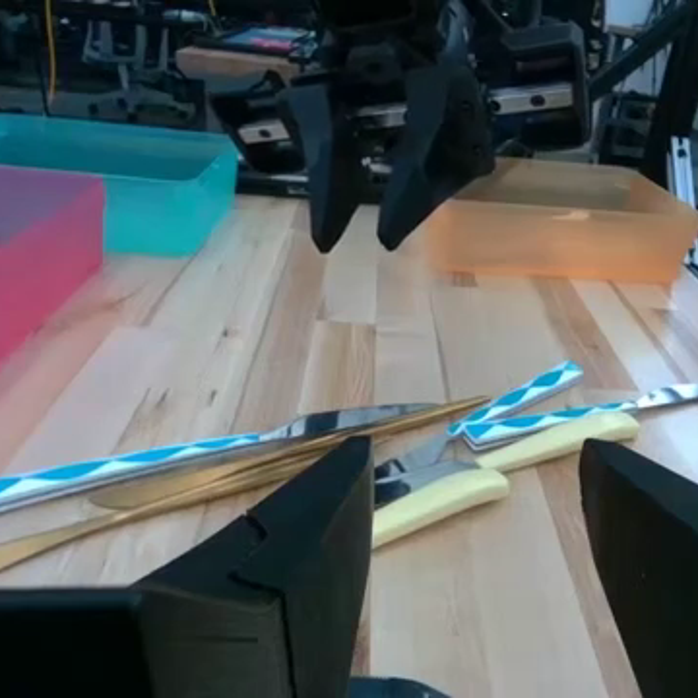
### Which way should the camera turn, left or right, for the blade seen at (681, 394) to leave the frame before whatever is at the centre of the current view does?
left

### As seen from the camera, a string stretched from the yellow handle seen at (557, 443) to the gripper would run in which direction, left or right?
left

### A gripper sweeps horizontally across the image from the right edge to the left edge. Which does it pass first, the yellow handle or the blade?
the blade

